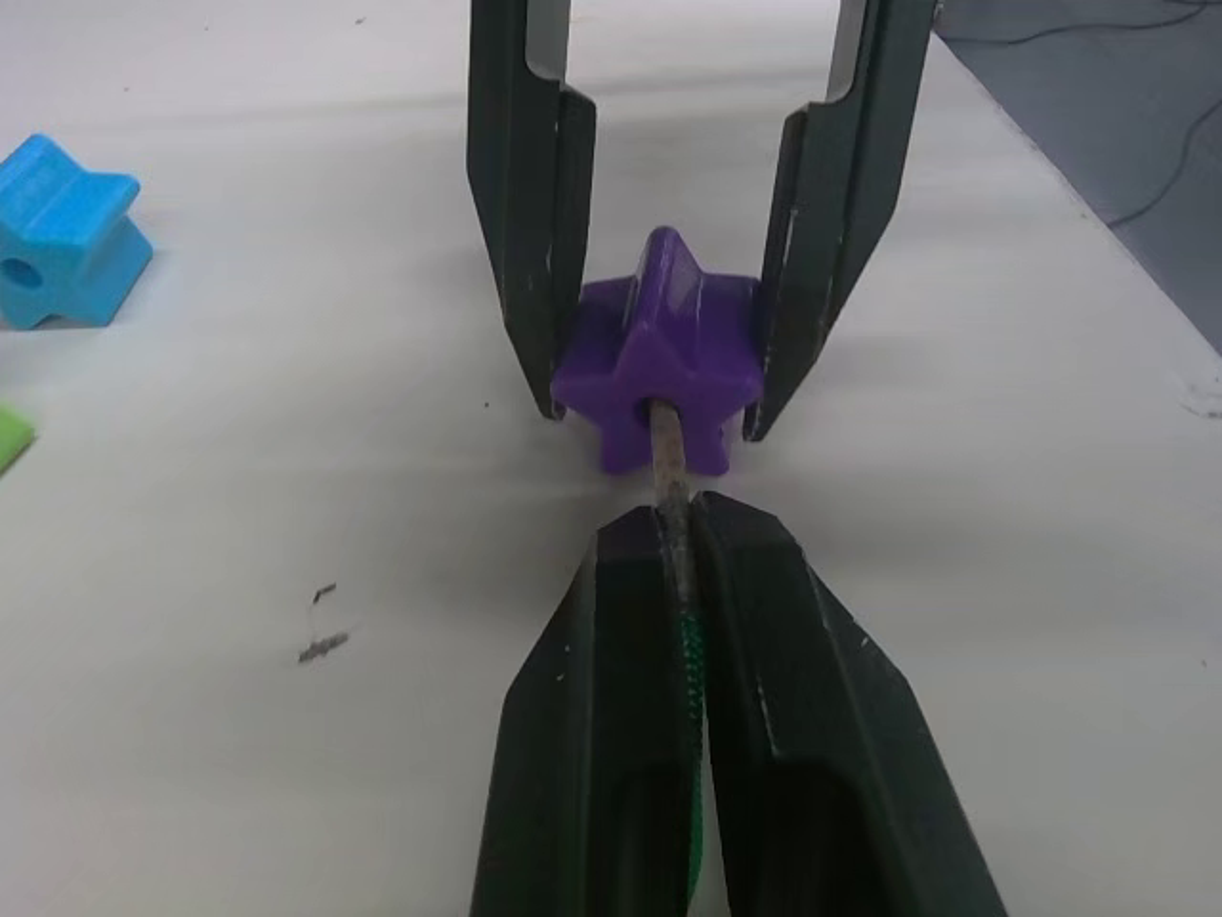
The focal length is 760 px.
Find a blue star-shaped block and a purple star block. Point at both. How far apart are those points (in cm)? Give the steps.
Blue star-shaped block: at (73, 253), depth: about 15.5 cm
Purple star block: at (663, 333), depth: about 10.6 cm
Gap across the image: about 12.1 cm
Depth gap = 15.5 - 10.6 = 4.9 cm
Total distance = sqrt(gap across the image^2 + depth gap^2) = sqrt(12.1^2 + 4.9^2) = 13.1 cm
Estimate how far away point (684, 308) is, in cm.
11.3
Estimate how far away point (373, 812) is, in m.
0.097
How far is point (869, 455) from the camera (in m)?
0.128
